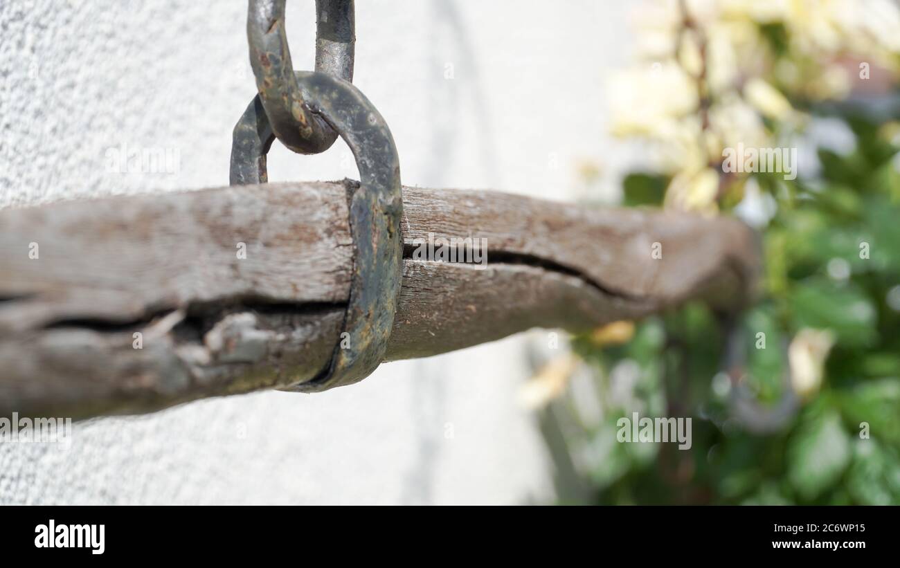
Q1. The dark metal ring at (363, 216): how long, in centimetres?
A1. 9 centimetres

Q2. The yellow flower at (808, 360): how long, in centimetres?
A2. 5 centimetres

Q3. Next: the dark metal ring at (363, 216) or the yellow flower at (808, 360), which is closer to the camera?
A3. the dark metal ring

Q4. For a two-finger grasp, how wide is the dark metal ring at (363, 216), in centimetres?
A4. 5 centimetres

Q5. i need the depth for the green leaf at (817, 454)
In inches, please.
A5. 27 inches

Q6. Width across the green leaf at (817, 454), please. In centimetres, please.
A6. 4 centimetres

